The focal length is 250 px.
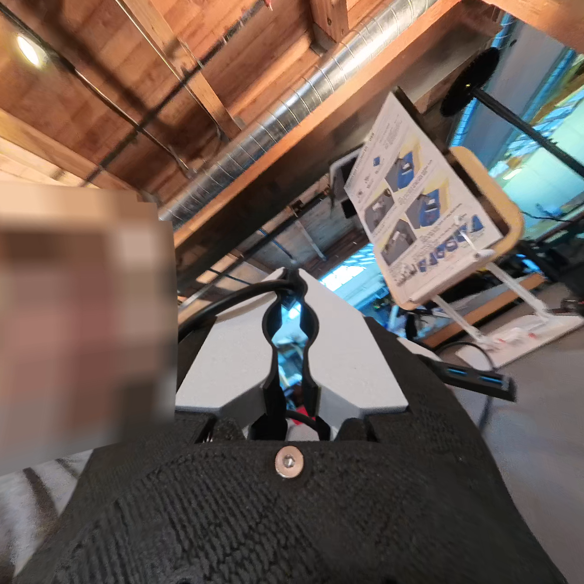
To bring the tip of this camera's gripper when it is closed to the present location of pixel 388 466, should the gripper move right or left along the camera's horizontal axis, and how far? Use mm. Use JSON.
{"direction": "right", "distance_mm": 20}

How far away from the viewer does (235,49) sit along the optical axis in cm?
210.0

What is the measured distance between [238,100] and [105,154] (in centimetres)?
137.0

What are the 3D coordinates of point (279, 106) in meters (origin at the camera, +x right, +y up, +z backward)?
(-0.102, 1.504, -1.987)

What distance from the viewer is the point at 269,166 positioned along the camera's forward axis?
2.55m

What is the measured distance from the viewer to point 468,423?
0.198ft

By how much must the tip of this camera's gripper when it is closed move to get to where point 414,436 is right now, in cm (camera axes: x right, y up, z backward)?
(2.9, -4.8, 9.5)

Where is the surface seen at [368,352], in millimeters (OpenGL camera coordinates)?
(25, -20, -80)

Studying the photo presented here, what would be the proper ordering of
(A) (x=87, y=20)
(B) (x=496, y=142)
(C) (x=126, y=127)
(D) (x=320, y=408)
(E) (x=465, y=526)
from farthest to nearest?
1. (B) (x=496, y=142)
2. (C) (x=126, y=127)
3. (A) (x=87, y=20)
4. (D) (x=320, y=408)
5. (E) (x=465, y=526)

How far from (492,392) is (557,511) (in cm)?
8.1

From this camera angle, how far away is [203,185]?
2.16 m

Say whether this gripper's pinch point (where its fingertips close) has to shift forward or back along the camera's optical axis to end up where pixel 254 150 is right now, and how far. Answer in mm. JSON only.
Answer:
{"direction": "forward", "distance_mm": 1947}

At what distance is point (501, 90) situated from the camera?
3679 millimetres

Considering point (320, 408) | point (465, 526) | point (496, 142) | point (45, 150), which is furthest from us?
point (496, 142)

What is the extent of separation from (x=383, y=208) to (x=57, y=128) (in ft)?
8.76

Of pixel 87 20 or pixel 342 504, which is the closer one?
pixel 342 504

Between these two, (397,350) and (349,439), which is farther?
(397,350)

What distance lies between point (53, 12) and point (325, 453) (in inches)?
105.33

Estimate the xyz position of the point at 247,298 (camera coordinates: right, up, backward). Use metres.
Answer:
(-0.019, -0.003, -0.104)

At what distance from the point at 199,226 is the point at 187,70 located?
4.430 feet

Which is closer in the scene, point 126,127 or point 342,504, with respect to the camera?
point 342,504

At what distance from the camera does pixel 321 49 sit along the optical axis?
7.736ft

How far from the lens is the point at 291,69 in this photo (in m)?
2.45

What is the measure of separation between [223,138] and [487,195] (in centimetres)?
284.5

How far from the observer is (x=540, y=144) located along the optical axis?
60.30 inches

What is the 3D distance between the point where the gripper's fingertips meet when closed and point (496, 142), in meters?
6.19

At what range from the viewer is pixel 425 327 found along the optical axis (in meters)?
0.93
